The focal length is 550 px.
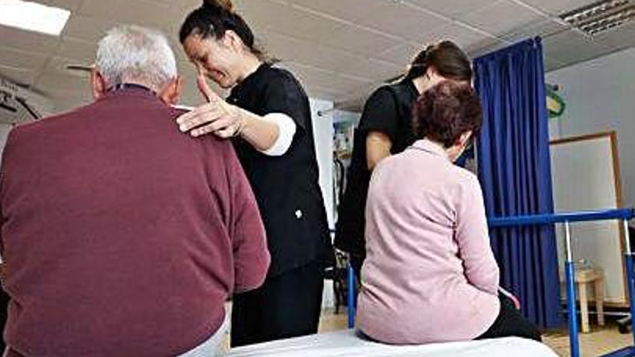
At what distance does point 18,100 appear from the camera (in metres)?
5.57

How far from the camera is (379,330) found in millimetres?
1262

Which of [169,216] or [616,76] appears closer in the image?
[169,216]

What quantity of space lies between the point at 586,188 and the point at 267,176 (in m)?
4.28

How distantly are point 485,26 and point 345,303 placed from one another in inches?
129

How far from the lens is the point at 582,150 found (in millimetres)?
4881

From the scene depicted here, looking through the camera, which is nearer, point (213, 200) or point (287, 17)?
point (213, 200)

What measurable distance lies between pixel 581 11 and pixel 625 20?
1.69ft

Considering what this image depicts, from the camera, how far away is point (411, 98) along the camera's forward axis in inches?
65.0

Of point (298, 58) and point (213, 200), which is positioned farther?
point (298, 58)

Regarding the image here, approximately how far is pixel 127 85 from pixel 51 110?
620cm

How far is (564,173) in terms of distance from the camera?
4.99m

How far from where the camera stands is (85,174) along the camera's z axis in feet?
2.73

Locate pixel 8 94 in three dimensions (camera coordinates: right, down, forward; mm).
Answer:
(-3100, -846, 5524)

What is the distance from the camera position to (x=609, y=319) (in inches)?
178

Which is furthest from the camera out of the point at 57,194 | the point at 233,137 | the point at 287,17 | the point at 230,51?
the point at 287,17

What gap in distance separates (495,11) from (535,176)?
4.45 feet

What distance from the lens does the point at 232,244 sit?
98 cm

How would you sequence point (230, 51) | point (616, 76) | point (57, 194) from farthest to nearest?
point (616, 76) → point (230, 51) → point (57, 194)

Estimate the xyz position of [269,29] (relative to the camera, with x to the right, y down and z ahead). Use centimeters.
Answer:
(-40, -125, 457)

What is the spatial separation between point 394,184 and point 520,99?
380 cm

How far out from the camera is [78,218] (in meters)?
0.82

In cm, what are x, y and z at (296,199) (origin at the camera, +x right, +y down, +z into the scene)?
(-5, 5, 133)
